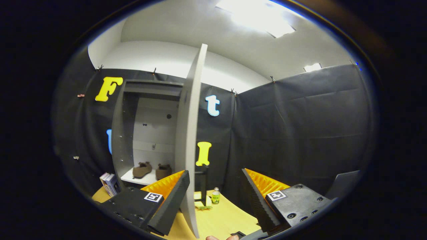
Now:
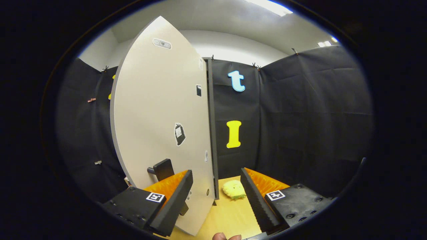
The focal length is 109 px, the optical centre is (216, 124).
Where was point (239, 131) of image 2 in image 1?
[208, 151]
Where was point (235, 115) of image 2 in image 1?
[207, 137]
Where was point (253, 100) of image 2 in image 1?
[225, 124]
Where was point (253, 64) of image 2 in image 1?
[231, 90]
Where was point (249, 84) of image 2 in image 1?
[223, 109]
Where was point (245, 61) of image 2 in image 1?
[225, 86]
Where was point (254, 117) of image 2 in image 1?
[224, 140]
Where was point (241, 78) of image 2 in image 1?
[217, 103]
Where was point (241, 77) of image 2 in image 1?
[217, 102]
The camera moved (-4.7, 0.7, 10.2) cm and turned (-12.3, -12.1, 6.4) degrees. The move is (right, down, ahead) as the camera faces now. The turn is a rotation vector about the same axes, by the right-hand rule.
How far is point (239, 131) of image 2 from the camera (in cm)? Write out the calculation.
Same point in image 1: (208, 151)
Lens distortion: too large to triangulate
Estimated depth ≈ 119.1 cm
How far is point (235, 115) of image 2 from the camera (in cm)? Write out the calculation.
Same point in image 1: (207, 137)
Lens distortion: small
Without the rotation = (207, 137) rotated by (12.3, 12.1, -6.4) degrees = (230, 113)
Shift in x = 230 - 235 = -5 px, too small to triangulate
Estimated depth ≈ 115.7 cm
